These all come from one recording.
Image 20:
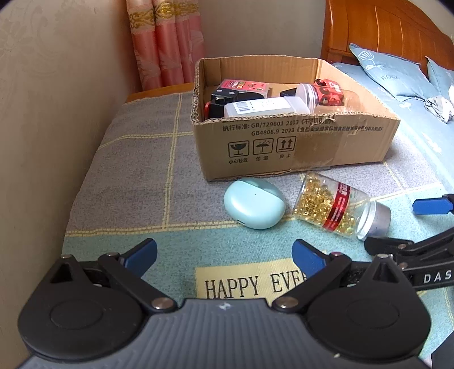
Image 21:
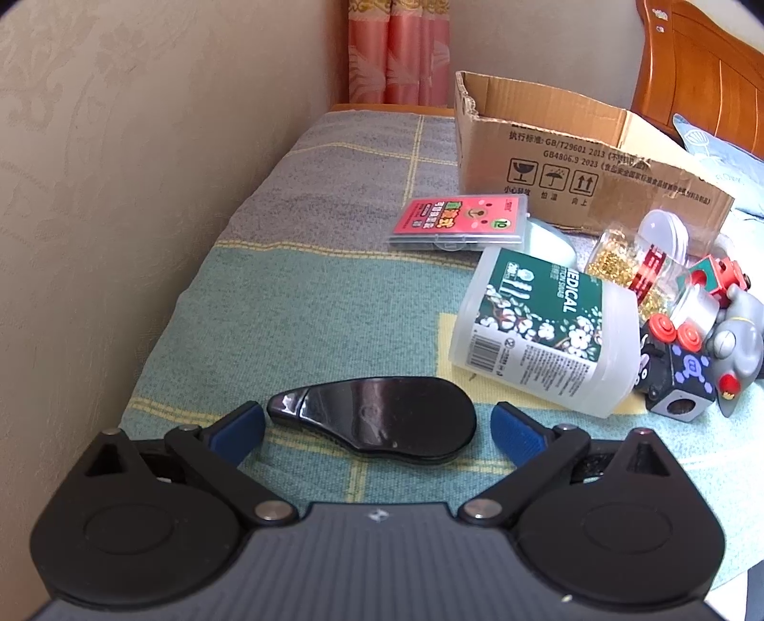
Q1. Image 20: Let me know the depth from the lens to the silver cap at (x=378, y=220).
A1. Looking through the camera, the silver cap at (x=378, y=220) is about 14.6 centimetres away.

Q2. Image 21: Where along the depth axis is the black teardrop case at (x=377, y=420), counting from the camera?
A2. Seen from the camera, the black teardrop case at (x=377, y=420) lies at a depth of 13.3 centimetres.

